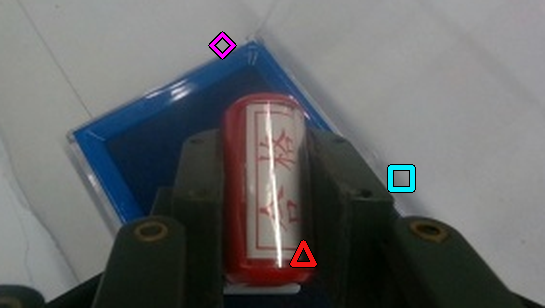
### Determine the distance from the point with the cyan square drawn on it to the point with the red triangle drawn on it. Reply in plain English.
Straight line: 100 mm.

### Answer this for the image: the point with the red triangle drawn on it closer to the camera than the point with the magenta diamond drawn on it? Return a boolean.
True

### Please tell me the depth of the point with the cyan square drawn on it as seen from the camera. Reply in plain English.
Maybe 176 mm.

